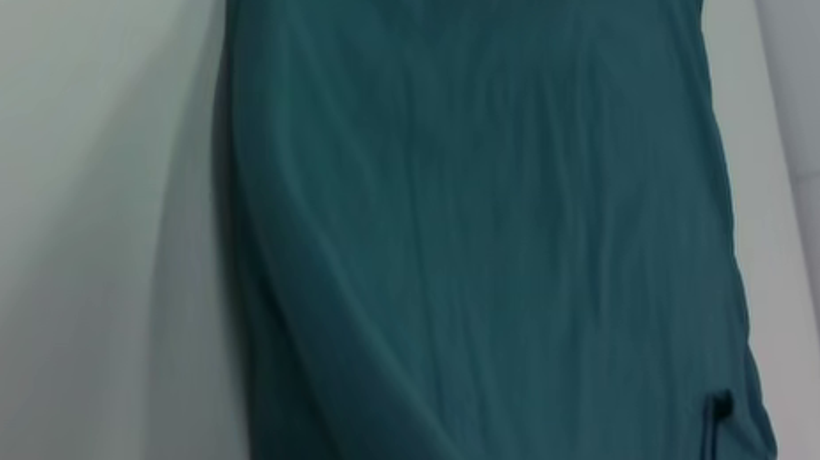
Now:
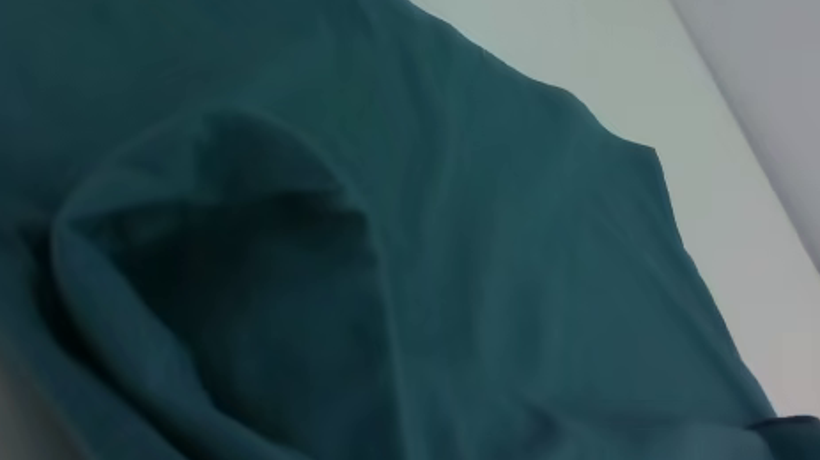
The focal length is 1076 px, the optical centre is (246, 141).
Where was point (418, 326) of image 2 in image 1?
[541, 30]
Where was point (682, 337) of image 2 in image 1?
[696, 155]
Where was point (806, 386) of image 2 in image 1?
[764, 248]
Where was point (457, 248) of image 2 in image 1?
out of view
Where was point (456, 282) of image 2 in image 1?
[567, 17]
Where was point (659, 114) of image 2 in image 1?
out of view
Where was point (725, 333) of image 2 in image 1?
[725, 169]
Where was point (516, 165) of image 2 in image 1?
out of view
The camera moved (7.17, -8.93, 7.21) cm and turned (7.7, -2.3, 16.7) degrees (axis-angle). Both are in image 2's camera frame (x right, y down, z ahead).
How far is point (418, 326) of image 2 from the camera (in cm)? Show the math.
Match in image 1: (541, 30)
Lens distortion: small
Without the rotation = (541, 30) rotated by (-7.7, 2.3, -16.7) degrees = (561, 86)
Shift in y = 86 − 326 = -240 px
Pixels from centre = 86 − 141 = -55 px
Depth = (focal length × move down − pixels from centre × move ahead) / shift = (1076 × (-8.93) − (-55) × 7.21) / (-240) = (-9608.68 − (-396.55)) / (-240) = -9212.13 / (-240) = 38.4 cm
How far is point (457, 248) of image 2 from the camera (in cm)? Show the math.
Match in image 1: out of view, so can't triangulate
Estimated depth ≈ 44.4 cm
